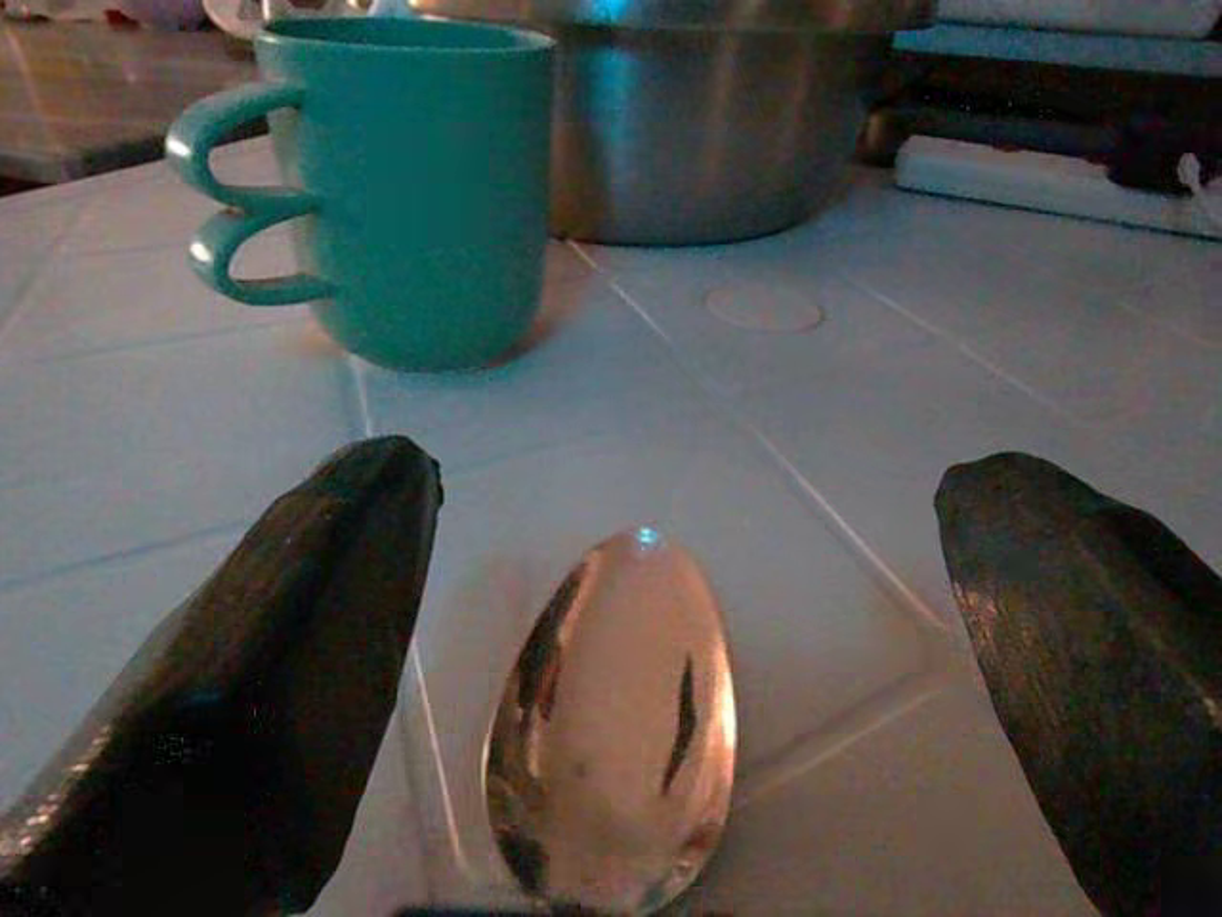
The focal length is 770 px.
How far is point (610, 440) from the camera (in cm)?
21.1
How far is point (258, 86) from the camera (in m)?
0.18
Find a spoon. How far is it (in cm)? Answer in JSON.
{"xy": [611, 707], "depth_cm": 12.2}
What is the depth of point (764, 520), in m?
0.19
